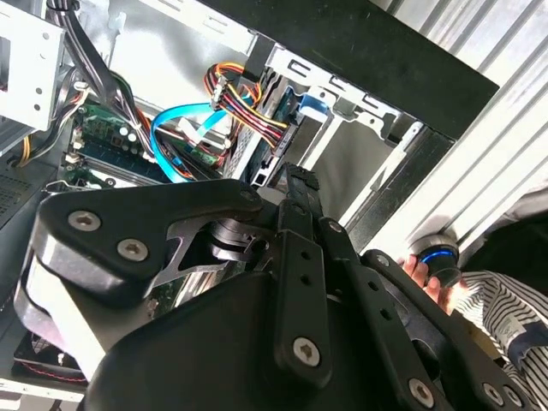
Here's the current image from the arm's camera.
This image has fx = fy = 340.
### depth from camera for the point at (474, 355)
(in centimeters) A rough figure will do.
Somewhere near 9 cm.

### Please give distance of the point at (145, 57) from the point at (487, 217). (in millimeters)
My estimate is 470 mm.

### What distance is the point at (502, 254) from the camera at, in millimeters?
Depth: 749 mm.

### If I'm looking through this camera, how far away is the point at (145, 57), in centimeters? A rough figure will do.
It's roughly 33 cm from the lens.

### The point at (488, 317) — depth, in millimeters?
752 mm, roughly.

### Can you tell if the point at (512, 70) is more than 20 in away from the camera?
nope

